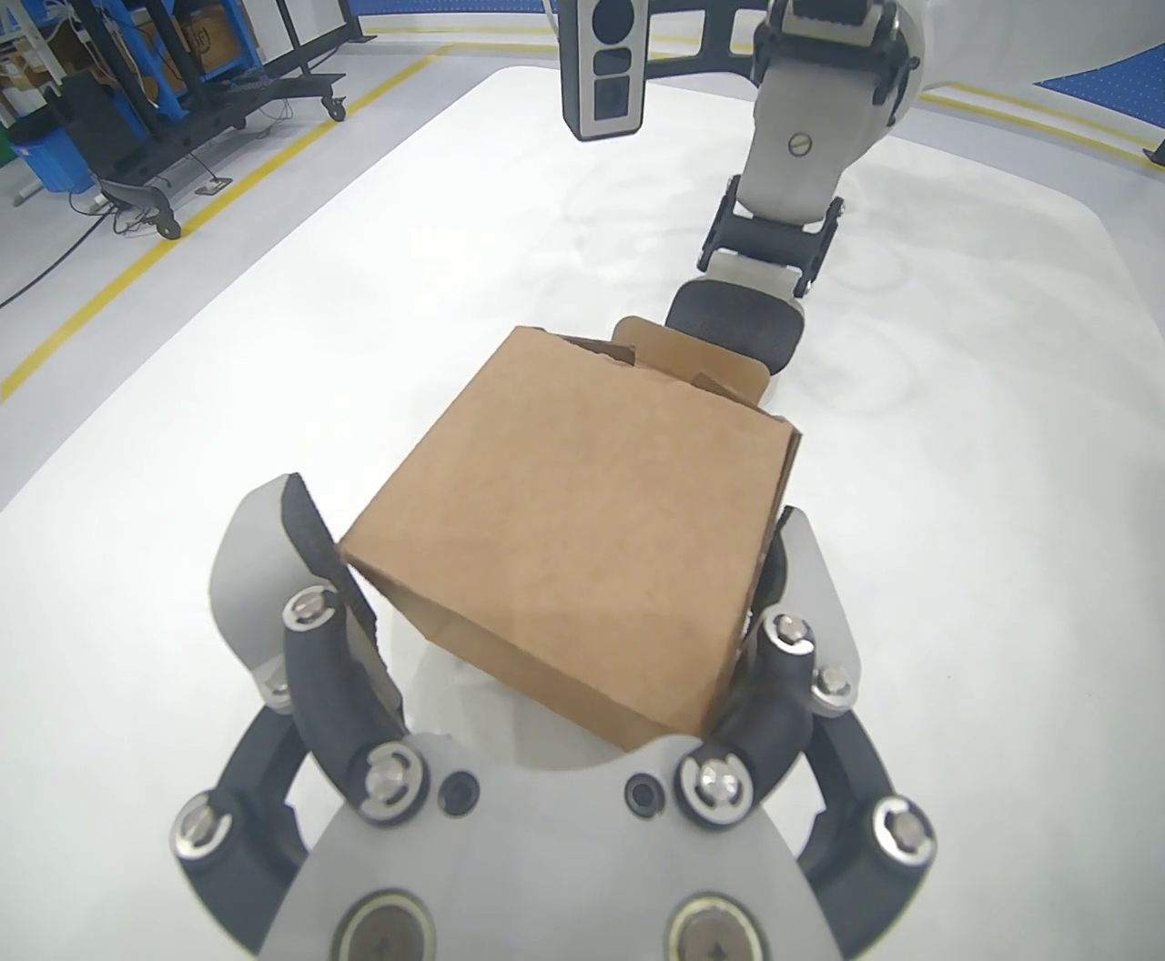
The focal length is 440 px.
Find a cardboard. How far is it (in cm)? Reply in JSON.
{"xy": [576, 531], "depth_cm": 9.2}
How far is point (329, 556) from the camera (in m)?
0.089
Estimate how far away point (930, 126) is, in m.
1.695
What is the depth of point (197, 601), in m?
0.166
